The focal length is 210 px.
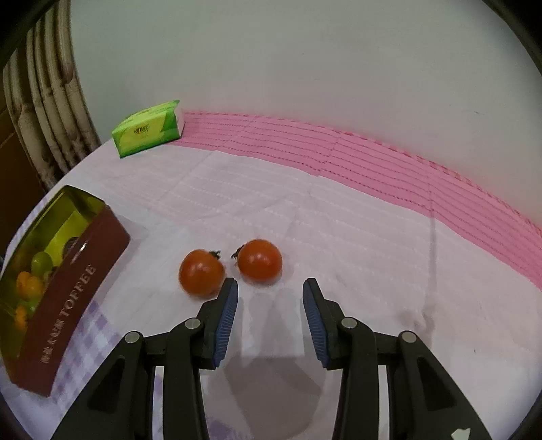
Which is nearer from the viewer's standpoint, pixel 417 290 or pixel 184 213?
pixel 417 290

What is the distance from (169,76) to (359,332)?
588 mm

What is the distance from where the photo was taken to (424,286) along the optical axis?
13.5 cm

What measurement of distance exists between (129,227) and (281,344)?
19.4 cm

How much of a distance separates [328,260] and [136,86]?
0.702 metres

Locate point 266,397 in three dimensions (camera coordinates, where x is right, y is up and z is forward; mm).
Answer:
(-2, -103, 97)

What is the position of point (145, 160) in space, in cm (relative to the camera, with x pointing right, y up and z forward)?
(-20.7, 11.4, 29.1)

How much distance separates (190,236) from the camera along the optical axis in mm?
182

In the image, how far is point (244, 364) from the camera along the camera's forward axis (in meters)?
0.113

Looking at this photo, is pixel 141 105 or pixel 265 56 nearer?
pixel 265 56

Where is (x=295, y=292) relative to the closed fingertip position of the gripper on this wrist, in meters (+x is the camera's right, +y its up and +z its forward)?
(0.017, -0.009, 0.015)

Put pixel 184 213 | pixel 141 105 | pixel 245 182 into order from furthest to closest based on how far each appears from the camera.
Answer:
1. pixel 141 105
2. pixel 245 182
3. pixel 184 213

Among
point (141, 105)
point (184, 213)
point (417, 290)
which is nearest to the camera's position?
point (417, 290)

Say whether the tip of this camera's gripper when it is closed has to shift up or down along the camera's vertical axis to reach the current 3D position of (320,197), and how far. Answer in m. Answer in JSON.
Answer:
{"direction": "up", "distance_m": 0.069}

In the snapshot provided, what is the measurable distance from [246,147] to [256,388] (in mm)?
284

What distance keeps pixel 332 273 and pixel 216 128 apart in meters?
0.323

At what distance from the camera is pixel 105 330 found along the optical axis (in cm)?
11.8

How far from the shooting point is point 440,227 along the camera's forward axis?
17.3cm

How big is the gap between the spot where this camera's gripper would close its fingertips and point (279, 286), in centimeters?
2.1

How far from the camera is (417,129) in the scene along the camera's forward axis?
23.7 cm

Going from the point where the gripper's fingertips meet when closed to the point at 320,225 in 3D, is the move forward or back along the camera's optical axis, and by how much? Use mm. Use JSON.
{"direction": "forward", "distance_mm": 54}

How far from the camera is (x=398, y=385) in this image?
0.046 metres

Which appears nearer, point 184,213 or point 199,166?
point 184,213

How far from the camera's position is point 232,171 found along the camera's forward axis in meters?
0.245

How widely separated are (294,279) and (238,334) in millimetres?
57

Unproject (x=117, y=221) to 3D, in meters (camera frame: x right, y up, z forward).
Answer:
(-0.147, 0.008, 0.163)

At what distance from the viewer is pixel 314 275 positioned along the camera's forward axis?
0.153 m
